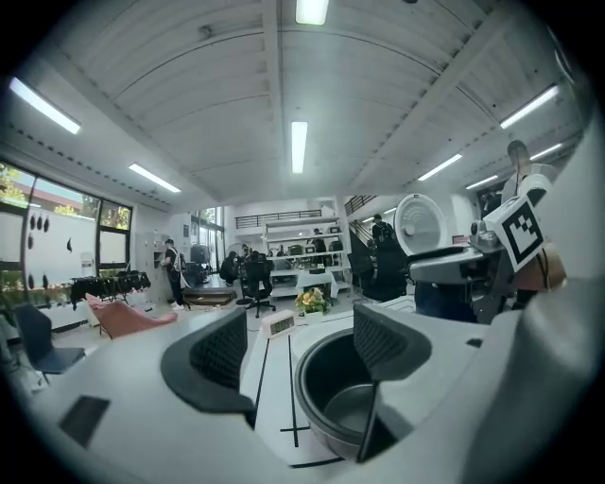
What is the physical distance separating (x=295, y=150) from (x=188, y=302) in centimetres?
411.0

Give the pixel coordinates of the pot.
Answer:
(340, 397)

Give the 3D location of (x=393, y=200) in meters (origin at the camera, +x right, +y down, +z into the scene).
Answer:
(3.996, -1.656, 5.470)

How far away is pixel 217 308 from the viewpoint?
2.679 meters

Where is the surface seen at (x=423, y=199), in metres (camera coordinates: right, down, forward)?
(0.484, -0.156, 0.458)

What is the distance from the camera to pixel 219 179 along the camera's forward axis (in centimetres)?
285.5

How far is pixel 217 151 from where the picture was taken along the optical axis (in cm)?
200.8

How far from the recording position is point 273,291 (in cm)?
335.5

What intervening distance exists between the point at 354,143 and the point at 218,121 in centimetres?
223.7

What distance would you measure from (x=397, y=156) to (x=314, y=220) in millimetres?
2486

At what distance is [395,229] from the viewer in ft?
1.448

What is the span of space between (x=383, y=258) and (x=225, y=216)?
6025mm

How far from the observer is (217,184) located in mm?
3074

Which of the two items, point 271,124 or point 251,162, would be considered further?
point 251,162

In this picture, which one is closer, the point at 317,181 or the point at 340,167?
the point at 340,167

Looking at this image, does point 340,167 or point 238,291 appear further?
point 238,291

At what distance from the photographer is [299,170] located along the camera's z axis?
242.5 cm

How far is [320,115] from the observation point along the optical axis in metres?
1.611
